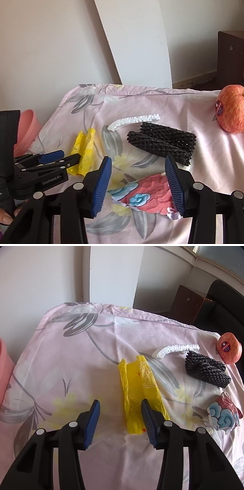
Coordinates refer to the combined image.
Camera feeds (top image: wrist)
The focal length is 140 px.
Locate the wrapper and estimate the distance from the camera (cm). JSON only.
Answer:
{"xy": [146, 197], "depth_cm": 14.0}

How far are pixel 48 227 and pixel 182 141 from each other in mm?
187

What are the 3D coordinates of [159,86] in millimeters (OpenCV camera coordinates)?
(205, -198, 750)

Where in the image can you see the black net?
(165, 142)

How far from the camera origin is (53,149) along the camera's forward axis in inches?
11.86

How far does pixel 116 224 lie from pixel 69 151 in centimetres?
17.9

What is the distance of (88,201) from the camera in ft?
0.233

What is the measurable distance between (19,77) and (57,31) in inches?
13.26

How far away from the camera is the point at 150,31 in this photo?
1.775 feet

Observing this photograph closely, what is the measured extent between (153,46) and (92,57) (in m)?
0.314

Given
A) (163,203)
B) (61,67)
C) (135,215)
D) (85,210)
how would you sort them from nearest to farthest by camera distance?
(85,210) < (163,203) < (135,215) < (61,67)

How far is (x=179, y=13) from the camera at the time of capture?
2.191 feet

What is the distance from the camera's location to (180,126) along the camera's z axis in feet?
0.791

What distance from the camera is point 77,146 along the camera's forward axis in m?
0.262

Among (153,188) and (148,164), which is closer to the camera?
(153,188)

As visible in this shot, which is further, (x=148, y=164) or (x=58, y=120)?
(x=58, y=120)

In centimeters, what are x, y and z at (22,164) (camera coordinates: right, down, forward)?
(-16.3, 6.7, 18.1)

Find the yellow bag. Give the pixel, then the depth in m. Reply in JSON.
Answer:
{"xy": [85, 149], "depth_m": 0.244}

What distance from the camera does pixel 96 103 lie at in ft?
1.213

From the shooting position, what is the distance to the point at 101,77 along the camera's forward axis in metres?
0.772
